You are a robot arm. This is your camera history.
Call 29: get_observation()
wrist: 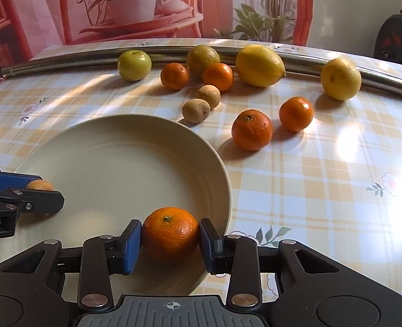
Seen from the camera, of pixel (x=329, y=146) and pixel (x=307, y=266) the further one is pixel (x=329, y=146).
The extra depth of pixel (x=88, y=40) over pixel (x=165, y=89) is 0.295 metres.
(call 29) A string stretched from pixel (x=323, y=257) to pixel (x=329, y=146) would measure 0.192 metres.
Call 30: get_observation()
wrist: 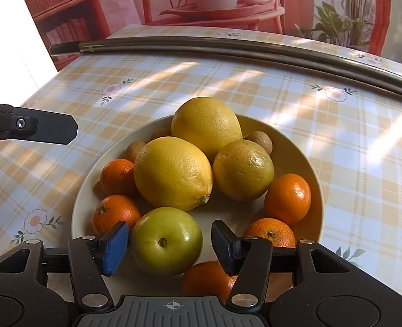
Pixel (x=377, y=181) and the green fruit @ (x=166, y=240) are 0.204 metres apart.
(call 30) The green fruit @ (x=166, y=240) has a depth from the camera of 0.128 metres.
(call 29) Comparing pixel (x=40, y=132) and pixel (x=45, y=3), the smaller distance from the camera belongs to pixel (x=40, y=132).
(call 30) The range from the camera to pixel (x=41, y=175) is 0.257 metres.
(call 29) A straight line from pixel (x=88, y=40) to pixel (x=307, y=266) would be 0.749 metres long.
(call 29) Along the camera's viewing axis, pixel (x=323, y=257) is 0.078 metres out.
